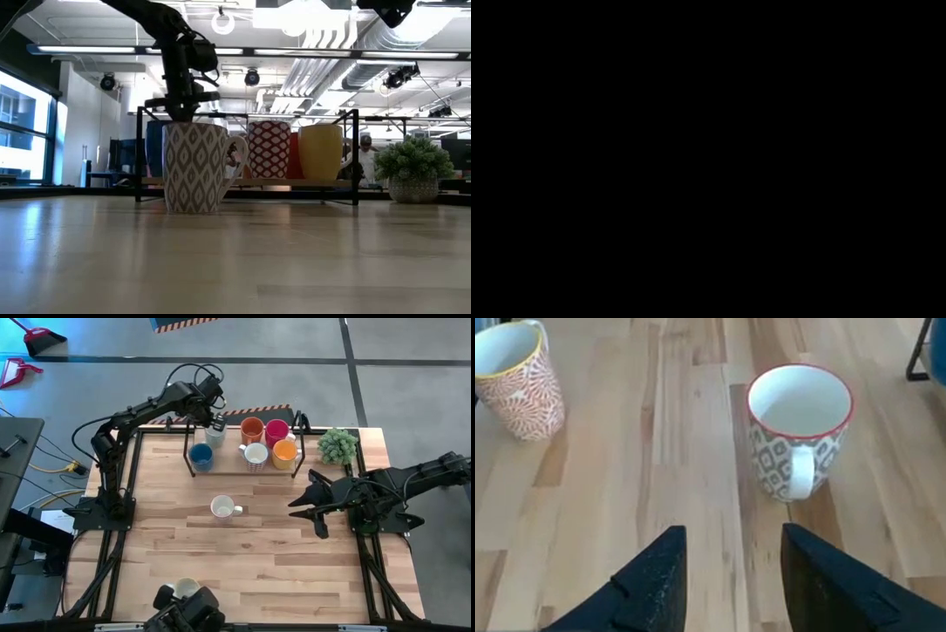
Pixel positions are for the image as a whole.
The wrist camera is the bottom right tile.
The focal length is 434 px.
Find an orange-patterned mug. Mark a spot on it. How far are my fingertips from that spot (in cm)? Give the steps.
Where the fingertips would meet: at (736, 543), depth: about 10.9 cm
Orange-patterned mug: at (510, 378), depth: about 40.7 cm
Forward = object depth - fingertip depth = 40.7 - 10.9 = 29.8 cm
Right of the fingertips: about -18.4 cm
Down from the fingertips: about -10.4 cm
Distance = sqrt(forward^2 + right^2 + down^2) = sqrt(29.8^2 + (-18.4)^2 + (-10.4)^2) = 36.5 cm
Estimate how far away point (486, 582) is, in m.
0.390
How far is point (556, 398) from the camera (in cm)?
47.1
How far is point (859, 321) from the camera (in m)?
0.562
